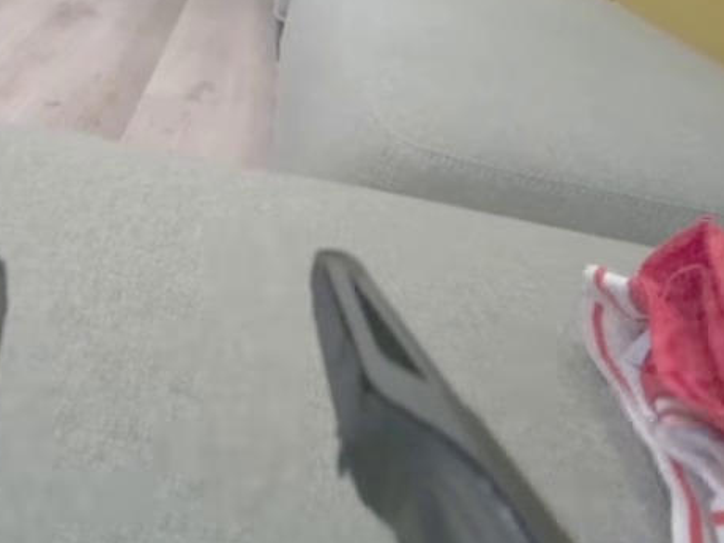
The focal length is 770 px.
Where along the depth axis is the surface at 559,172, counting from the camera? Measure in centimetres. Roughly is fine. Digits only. 66
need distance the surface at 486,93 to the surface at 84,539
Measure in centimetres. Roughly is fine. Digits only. 60
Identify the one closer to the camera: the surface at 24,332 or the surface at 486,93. surface at 24,332
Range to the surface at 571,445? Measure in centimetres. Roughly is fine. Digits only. 28
